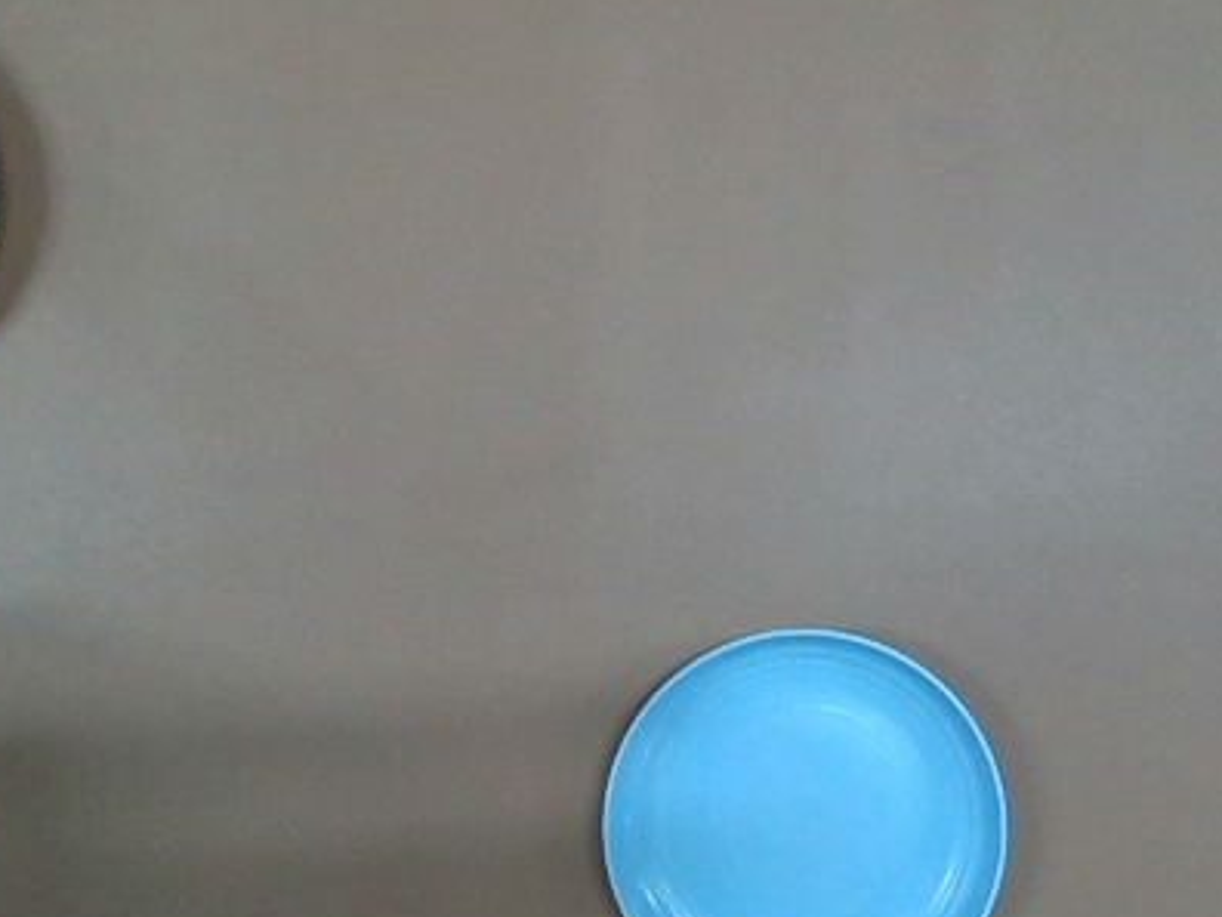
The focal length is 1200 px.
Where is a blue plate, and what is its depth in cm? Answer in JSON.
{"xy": [803, 807], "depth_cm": 59.9}
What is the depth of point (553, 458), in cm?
60.5
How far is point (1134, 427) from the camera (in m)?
0.594
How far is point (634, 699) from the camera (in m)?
0.607
